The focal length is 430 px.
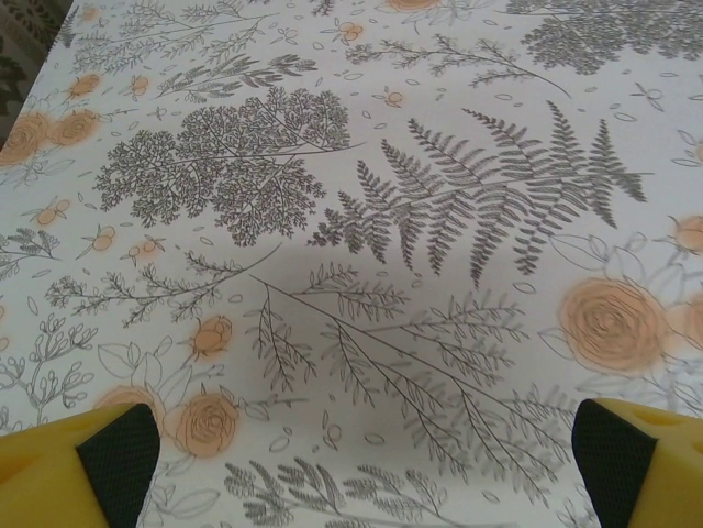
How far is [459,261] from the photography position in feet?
0.645

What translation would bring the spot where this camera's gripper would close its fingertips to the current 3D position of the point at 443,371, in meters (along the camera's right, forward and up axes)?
(0.035, 0.084, -0.010)

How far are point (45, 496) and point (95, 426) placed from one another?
0.62 inches

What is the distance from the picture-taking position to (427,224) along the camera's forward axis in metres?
0.207

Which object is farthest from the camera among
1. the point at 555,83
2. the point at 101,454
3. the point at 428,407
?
the point at 555,83

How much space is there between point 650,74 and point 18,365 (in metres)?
0.358

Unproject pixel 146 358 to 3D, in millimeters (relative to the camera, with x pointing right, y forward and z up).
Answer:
(-100, 204, -45)

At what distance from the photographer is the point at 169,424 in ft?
0.618

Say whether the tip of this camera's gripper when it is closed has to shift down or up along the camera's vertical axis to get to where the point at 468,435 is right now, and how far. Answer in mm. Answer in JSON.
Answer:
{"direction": "down", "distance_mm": 32}

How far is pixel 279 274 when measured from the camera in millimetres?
210

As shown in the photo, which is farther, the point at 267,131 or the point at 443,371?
the point at 267,131

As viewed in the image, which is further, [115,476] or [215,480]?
[215,480]

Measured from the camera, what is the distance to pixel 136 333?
0.210 metres

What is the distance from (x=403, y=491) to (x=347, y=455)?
0.025m

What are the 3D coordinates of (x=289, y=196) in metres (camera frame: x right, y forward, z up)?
(-0.035, 0.229, 0.036)

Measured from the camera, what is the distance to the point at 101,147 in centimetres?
26.9

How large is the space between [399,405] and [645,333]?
10.3 centimetres

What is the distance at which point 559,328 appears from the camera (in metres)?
0.177

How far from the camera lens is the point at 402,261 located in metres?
0.202

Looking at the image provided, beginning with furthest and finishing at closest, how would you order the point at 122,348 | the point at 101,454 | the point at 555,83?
the point at 555,83
the point at 122,348
the point at 101,454

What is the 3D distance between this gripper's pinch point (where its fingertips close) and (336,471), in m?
0.090

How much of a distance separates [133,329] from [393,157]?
159 millimetres

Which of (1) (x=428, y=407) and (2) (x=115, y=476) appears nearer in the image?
(2) (x=115, y=476)

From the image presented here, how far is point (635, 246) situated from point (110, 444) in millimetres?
203

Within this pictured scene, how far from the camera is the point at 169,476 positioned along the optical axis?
0.588ft

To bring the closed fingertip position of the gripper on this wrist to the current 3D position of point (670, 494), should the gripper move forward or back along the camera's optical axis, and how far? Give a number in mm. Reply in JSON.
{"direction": "back", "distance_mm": 28}

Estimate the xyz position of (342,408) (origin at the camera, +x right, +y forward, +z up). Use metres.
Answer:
(-0.006, 0.179, -0.060)
